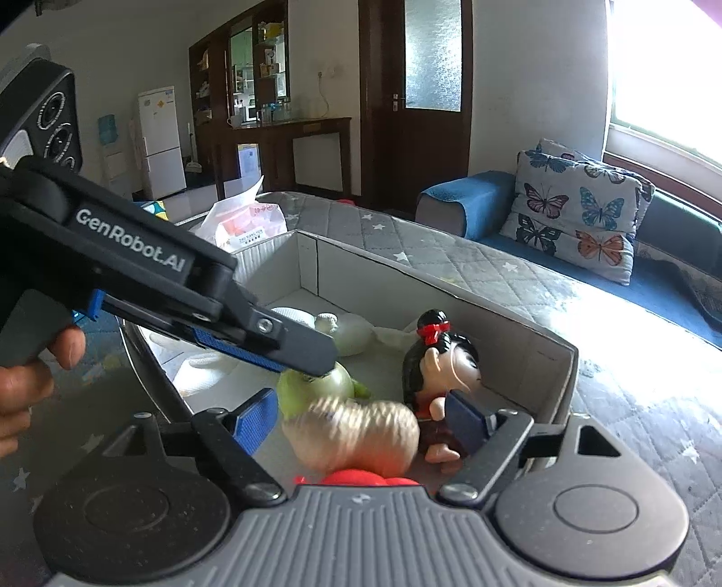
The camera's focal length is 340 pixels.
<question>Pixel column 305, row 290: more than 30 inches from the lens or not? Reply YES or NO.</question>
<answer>NO</answer>
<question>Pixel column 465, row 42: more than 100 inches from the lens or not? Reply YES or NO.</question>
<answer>NO</answer>
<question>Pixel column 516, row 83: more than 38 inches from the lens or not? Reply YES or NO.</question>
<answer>YES</answer>
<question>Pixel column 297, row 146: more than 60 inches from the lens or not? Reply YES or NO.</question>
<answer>YES</answer>
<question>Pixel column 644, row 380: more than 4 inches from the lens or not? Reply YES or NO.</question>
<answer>YES</answer>
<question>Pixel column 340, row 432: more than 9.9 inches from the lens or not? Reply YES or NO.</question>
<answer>NO</answer>
